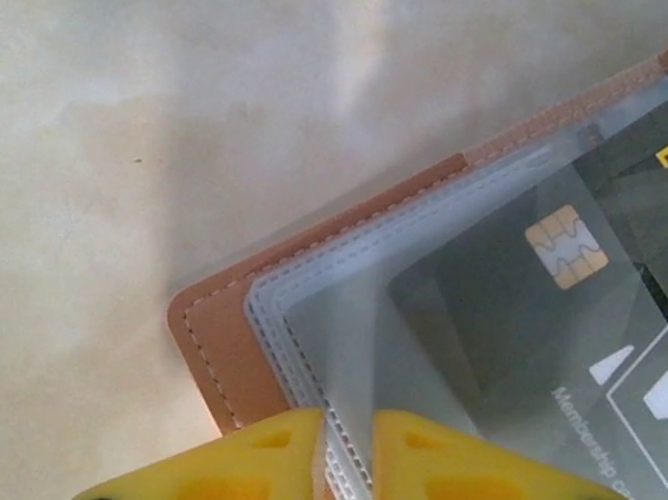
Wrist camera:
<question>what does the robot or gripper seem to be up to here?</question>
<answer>probably handling the card holder or its clear sleeves</answer>
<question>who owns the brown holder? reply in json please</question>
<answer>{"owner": null, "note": "can't tell from the photo"}</answer>
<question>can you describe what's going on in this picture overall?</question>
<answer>a brown stitched holder with clear plastic sleeves lies on a pale, mottled surface, and a dark card with a gold chip shows through the plastic. two yellow gripper fingers reach in from the bottom edge.</answer>
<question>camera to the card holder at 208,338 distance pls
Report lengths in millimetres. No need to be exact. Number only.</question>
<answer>98</answer>
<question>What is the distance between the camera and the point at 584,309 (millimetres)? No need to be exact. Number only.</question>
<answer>98</answer>
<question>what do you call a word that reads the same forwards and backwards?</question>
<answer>it's called a palindrome, like "level".</answer>
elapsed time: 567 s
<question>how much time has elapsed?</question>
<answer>567 seconds</answer>
